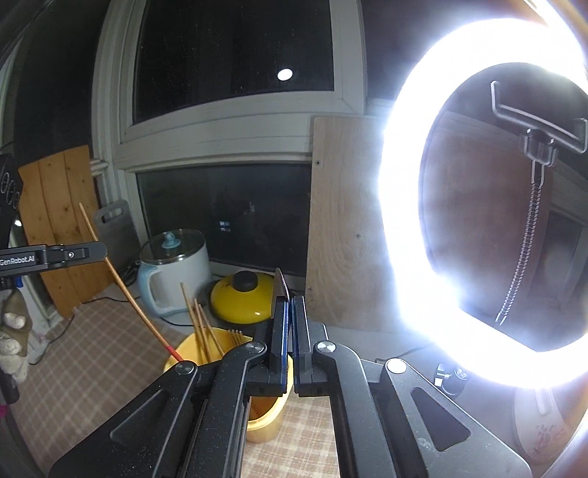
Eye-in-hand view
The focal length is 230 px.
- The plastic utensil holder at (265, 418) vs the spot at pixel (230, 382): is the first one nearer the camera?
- no
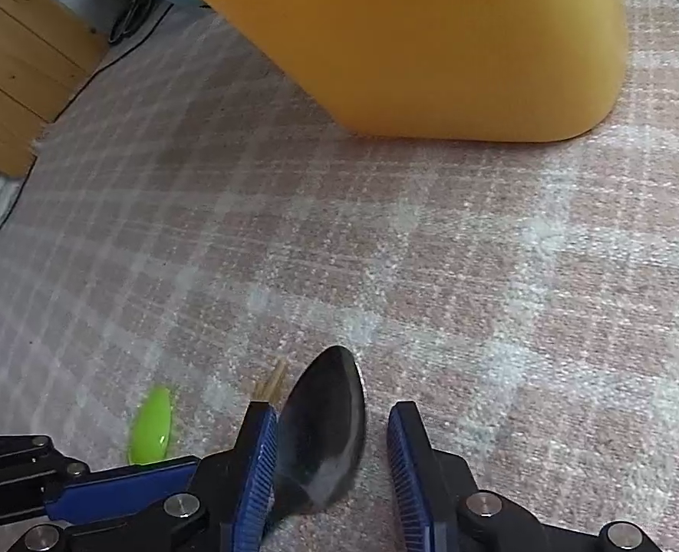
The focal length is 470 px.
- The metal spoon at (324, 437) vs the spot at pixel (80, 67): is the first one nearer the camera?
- yes
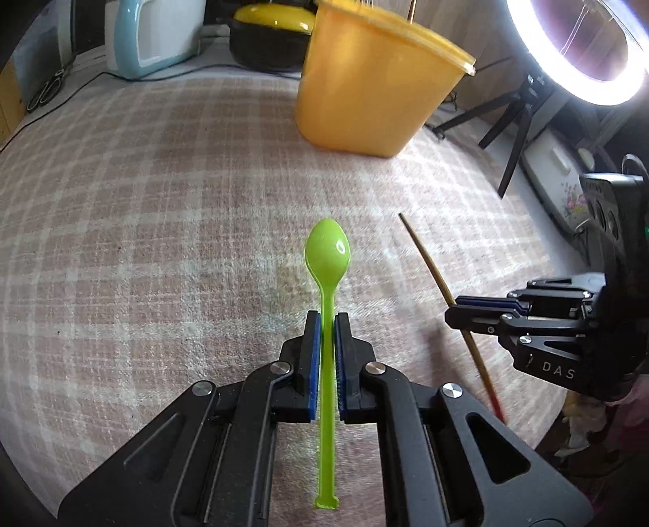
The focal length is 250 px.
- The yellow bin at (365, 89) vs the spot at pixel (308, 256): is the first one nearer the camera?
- no
